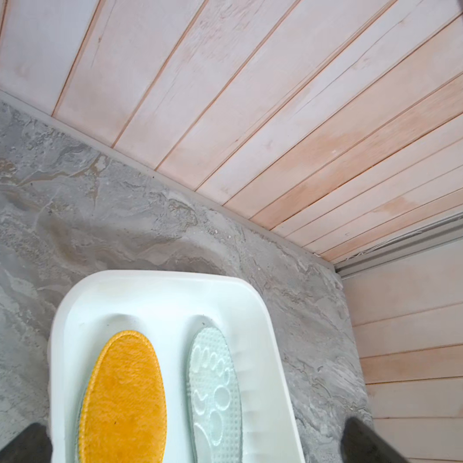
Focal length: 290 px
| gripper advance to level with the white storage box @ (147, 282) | 0.17 m |
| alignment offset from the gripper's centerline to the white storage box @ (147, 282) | left by 0.04 m and down by 0.04 m |
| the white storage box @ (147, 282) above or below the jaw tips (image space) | above |
